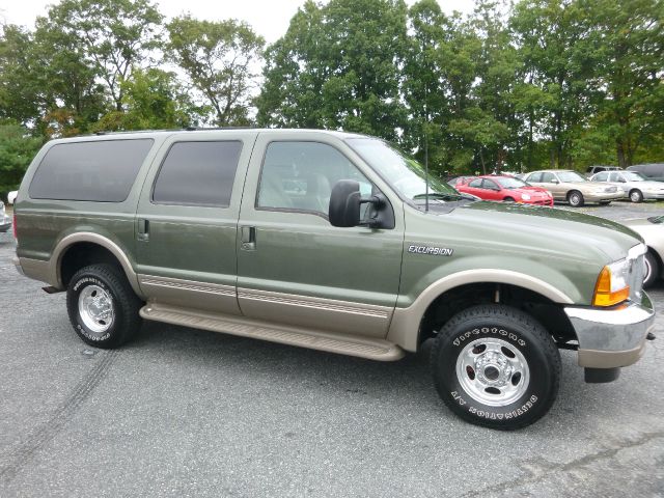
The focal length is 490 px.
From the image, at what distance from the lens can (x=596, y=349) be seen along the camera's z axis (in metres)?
2.81

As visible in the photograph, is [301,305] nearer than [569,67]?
Yes

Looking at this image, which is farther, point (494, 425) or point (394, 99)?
point (394, 99)

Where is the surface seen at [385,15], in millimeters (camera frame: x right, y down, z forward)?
(3760, -16465, 34281)

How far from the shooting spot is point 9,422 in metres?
3.23

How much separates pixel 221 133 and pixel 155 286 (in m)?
1.42

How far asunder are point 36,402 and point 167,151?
2182 millimetres

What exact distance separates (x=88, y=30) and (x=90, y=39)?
0.71m

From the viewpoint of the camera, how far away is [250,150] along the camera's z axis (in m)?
3.82

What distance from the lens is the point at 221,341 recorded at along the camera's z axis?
15.6ft

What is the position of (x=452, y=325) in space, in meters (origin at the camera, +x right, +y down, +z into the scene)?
(0.79, 0.50, 3.17)

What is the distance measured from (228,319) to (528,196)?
1571cm

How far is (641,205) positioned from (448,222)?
68.3 ft

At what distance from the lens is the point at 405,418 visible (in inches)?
129

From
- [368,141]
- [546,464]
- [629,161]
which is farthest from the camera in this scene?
[629,161]

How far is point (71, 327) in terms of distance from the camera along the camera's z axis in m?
5.30

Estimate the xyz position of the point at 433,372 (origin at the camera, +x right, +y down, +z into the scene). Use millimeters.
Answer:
(670, 822, 3229)

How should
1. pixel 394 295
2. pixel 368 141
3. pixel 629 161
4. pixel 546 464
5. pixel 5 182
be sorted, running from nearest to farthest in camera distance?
pixel 546 464 → pixel 394 295 → pixel 368 141 → pixel 5 182 → pixel 629 161

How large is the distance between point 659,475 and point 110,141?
4.79 meters

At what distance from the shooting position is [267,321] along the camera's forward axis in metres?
3.83

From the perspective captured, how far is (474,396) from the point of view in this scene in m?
3.15

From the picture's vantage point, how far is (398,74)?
1364 inches

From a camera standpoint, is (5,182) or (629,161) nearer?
(5,182)
